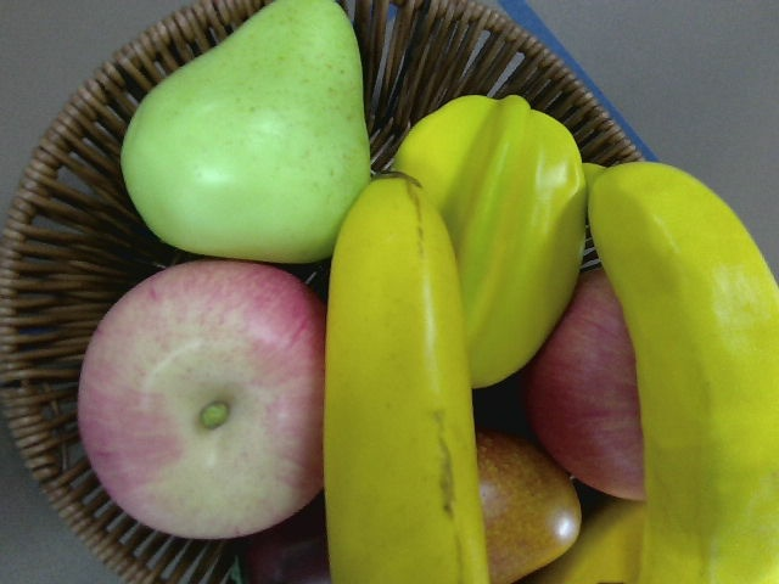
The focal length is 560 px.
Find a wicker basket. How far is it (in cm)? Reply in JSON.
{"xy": [77, 242], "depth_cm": 18.7}
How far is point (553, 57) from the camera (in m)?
0.205
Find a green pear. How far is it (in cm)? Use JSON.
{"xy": [247, 149], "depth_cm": 15.2}
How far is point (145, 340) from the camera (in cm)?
14.8
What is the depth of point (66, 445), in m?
0.181
